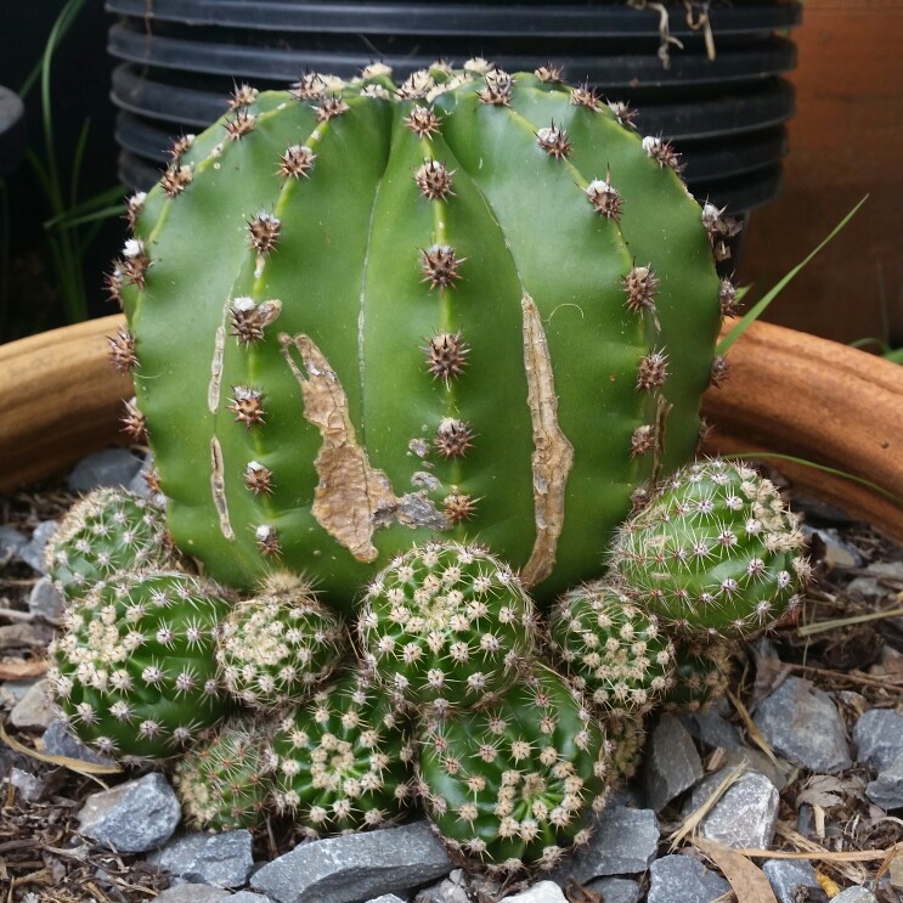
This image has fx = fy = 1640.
### closer one? point (854,480) / the grey stone at (208,858)
The grey stone at (208,858)

### What's the as-the-crow-flies distance from the grey stone at (208,858) to point (854,480)? No need to be exact.
0.23 meters

### Range to point (509,600)? No need to be exact.
0.35 meters

### Depth reading at point (577,549)? No need to be exact.
0.38 meters

### Can you tell how far point (105,734) is from the camera? No need to be exact.
0.37 meters

